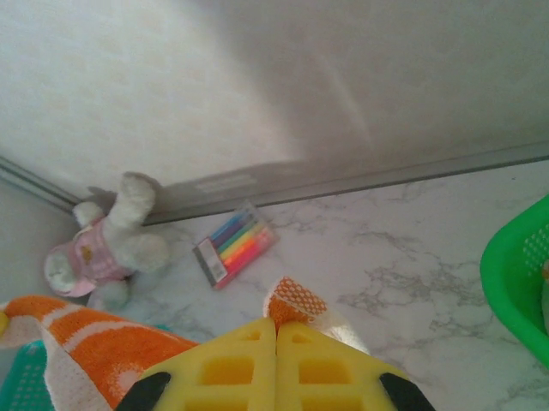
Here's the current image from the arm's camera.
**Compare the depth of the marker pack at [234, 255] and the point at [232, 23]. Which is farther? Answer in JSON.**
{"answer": "marker pack at [234, 255]"}

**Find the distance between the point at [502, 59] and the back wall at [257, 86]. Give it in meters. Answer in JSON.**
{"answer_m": 0.258}

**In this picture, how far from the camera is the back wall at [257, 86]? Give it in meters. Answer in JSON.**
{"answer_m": 0.401}

